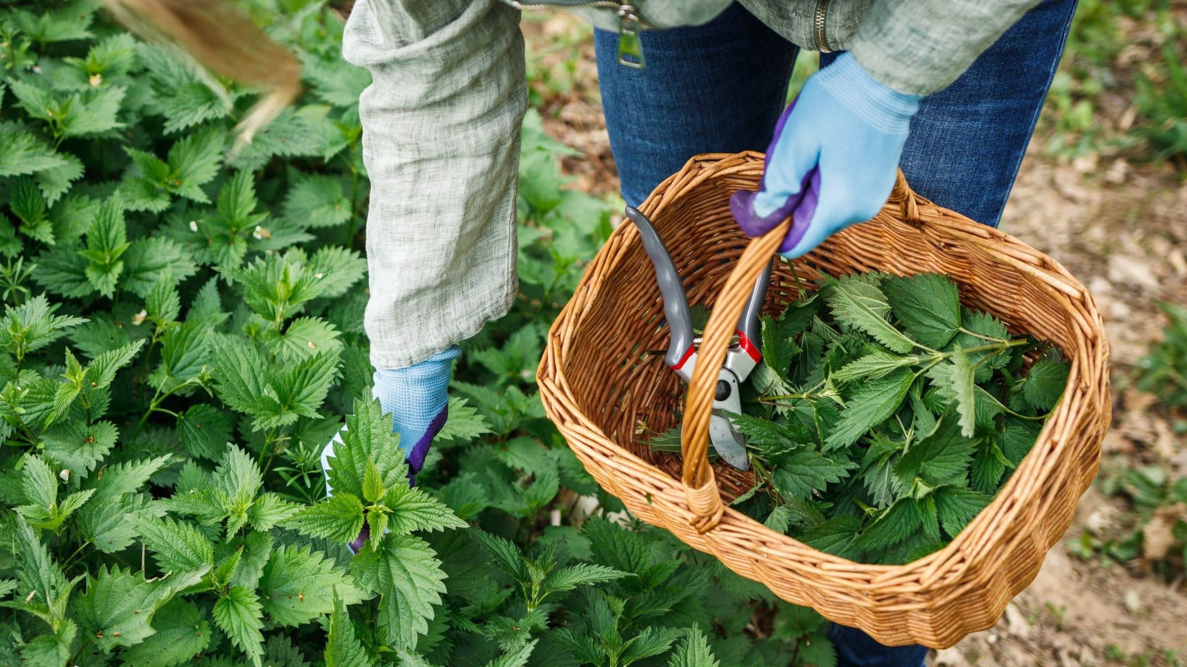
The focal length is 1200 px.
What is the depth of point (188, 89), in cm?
120.2
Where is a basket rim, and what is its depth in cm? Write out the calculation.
Position in the image: (1018, 483)
Endpoints: (552, 326), (1107, 417)
Size in the image = √((1107 − 552)² + (417 − 326)²) = 562 px
Actual size ≈ 36.9 cm
Depth = focal length × actual size ÷ size in the image = 1200 × 36.9 ÷ 562 = 78.8 cm
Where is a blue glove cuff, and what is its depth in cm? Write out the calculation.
Position in the image: (868, 95)
Endpoints: (824, 68), (909, 123)
Size in the image = √((909 − 824)² + (123 − 68)²) = 101 px
Actual size ≈ 6.2 cm
Depth = focal length × actual size ÷ size in the image = 1200 × 6.2 ÷ 101 = 73.7 cm
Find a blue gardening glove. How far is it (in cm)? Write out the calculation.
Position in the image: (407, 412)
Endpoints: (350, 550), (452, 345)
Size in the image = √((452 − 350)² + (550 − 345)²) = 229 px
Actual size ≈ 17.1 cm
Depth = focal length × actual size ÷ size in the image = 1200 × 17.1 ÷ 229 = 89.6 cm
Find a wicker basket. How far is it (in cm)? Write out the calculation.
Position in the image: (695, 489)
Endpoints: (561, 314), (1084, 489)
Size in the image = √((1084 − 561)² + (489 − 314)²) = 552 px
Actual size ≈ 37.1 cm
Depth = focal length × actual size ÷ size in the image = 1200 × 37.1 ÷ 552 = 80.7 cm
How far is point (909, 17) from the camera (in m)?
0.69
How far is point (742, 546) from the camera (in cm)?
75.5
